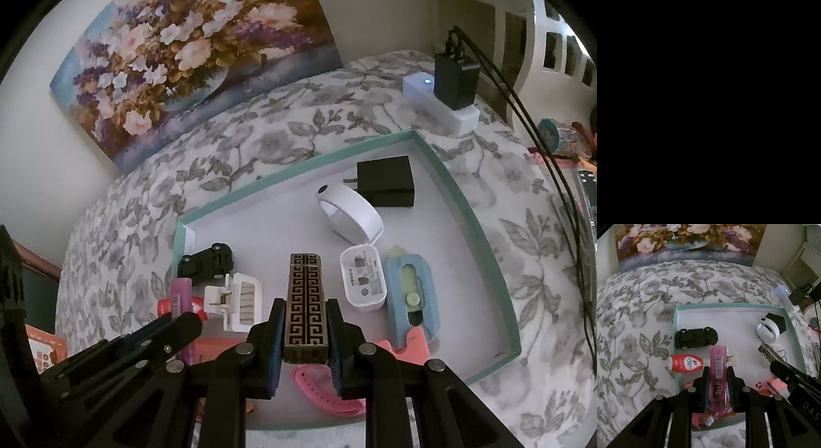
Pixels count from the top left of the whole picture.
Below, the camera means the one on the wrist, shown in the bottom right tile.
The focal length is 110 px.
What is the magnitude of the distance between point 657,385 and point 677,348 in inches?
3.23

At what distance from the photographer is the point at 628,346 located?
18.6cm

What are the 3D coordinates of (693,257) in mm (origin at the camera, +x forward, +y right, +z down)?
(330, -67, -306)

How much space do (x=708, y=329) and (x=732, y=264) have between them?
331mm

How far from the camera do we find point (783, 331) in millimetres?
220

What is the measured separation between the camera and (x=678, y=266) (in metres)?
0.310

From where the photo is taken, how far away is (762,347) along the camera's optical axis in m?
0.162

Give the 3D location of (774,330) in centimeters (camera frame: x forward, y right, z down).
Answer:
(18.5, 13.3, -1.2)

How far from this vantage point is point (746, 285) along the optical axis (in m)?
0.299

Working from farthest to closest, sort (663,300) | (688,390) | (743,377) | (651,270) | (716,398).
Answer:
(651,270)
(663,300)
(743,377)
(716,398)
(688,390)

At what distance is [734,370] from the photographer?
0.627 ft

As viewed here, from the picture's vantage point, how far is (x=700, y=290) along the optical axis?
10.42 inches

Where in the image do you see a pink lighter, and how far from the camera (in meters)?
(718, 362), 0.119 meters

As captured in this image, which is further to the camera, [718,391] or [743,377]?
[743,377]

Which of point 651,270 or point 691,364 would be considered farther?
point 651,270

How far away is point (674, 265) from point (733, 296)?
24.7 centimetres

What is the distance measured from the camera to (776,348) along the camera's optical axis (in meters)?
0.172

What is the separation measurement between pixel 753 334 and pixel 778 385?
4.99 inches
